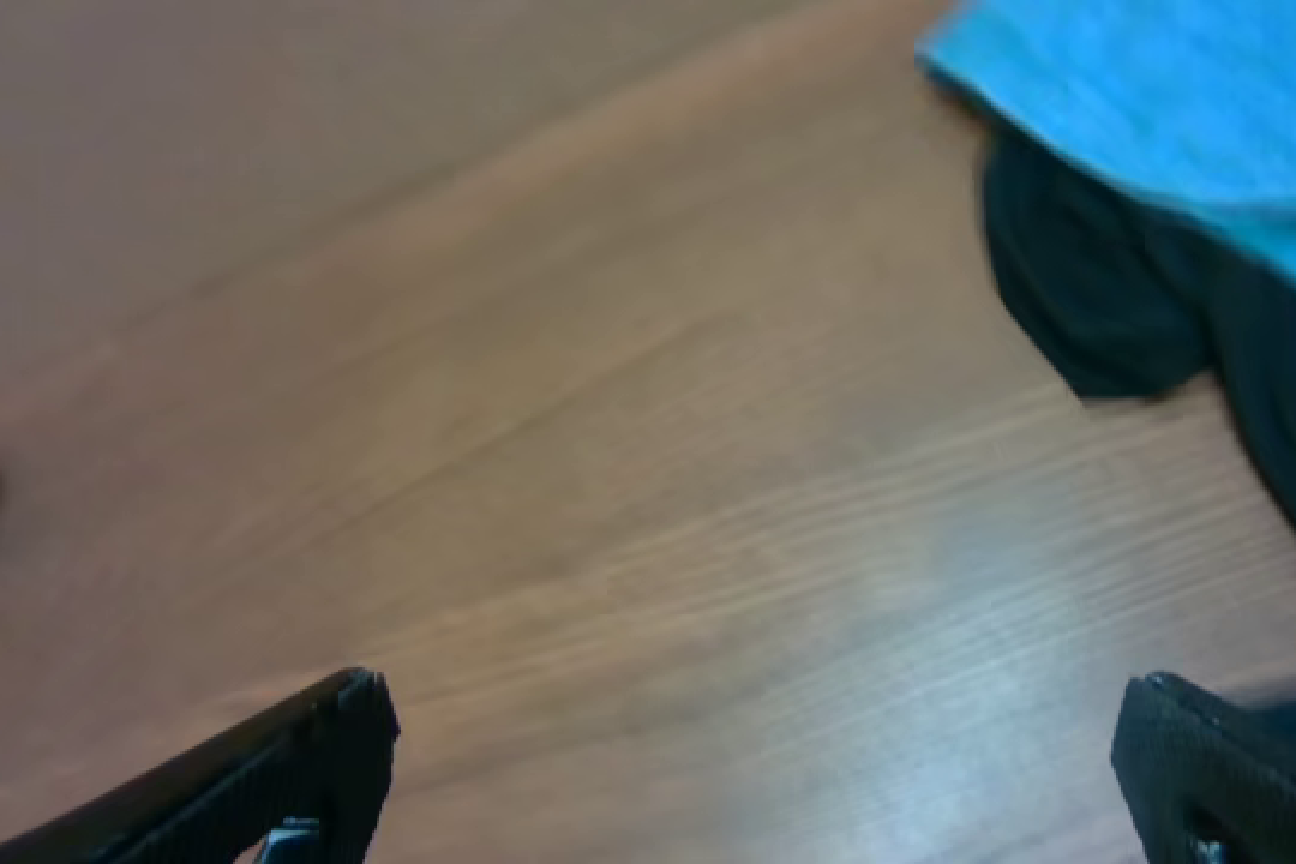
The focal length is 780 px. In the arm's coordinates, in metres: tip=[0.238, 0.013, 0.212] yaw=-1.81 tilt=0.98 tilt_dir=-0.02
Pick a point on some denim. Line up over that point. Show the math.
Denim: at (1270, 116)
Going straight down, the gripper lands at: (949, 813)
Error right in the image ≈ 0.169 m
Error up in the image ≈ 0.261 m
Image right, in the arm's axes = (cos(yaw), sin(yaw)) = (cos(-1.81), sin(-1.81)) = (-0.237, -0.972)
Image up, in the arm's axes = (-sin(yaw), cos(yaw)) = (0.972, -0.237)
Move = error right × image right + error up × image up = 0.169 × (-0.237, -0.972) + 0.261 × (0.972, -0.237) = (0.214, -0.226) m
Goal = tip + move = (0.238, 0.013) + (0.214, -0.226) = (0.452, -0.213) m
Distance to move = √(0.214² + (-0.226)²) = 0.311 m
Lined up before the move (within 0.02 m)? 0.311 ≥ 0.02, so no
